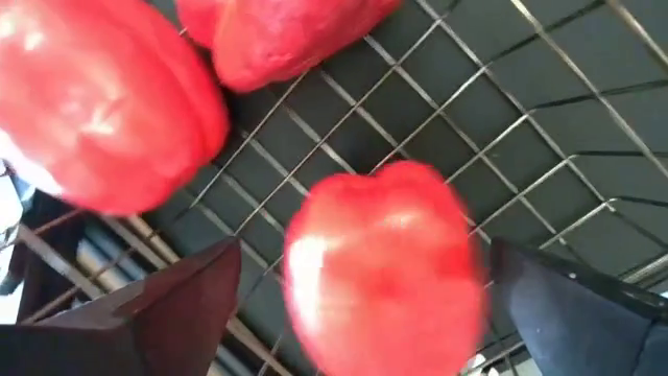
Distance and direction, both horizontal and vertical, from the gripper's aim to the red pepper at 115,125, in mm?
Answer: Left 87 millimeters / up 37 millimeters
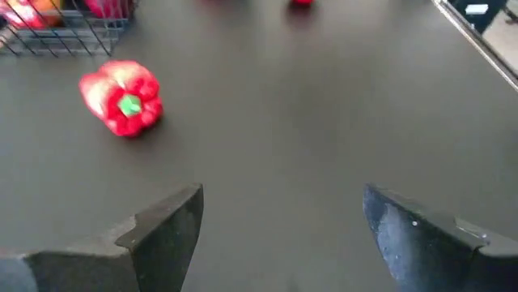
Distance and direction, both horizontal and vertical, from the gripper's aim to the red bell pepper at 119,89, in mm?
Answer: Left 140 millimeters / up 25 millimeters
